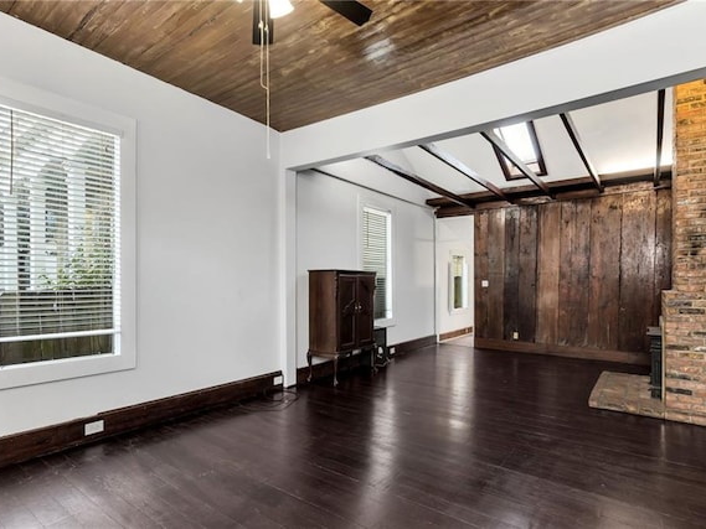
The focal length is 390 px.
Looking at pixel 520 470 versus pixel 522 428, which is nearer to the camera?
pixel 520 470

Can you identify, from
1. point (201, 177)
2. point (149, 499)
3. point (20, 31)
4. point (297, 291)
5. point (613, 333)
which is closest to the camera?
point (149, 499)

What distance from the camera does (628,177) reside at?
6100 millimetres

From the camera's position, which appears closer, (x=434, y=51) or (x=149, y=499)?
(x=149, y=499)

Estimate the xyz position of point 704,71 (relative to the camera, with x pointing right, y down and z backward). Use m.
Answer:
(2.26, -1.25, -2.48)

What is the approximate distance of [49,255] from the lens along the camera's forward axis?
3055 mm

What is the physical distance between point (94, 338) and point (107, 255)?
2.30 feet

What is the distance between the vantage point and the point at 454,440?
3.28 m

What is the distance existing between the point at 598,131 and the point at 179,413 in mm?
6457

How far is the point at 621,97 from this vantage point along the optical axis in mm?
2818

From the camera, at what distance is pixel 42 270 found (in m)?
3.02

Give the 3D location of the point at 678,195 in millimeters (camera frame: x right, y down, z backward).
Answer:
(3230, -691, -3834)

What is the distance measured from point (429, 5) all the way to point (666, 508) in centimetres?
345

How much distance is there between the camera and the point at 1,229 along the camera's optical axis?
2.83 meters

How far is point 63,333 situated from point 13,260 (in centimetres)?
65

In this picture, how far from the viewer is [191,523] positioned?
2184 millimetres

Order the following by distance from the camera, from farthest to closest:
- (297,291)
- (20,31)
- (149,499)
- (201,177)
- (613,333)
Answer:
(613,333) → (297,291) → (201,177) → (20,31) → (149,499)

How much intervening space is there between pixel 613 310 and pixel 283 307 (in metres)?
5.48

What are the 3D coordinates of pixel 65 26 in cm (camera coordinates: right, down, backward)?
(-217, -180, -299)

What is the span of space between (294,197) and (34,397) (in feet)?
10.4

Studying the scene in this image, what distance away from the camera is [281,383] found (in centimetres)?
480

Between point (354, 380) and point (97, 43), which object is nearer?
point (97, 43)

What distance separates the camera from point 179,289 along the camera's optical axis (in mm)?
3845
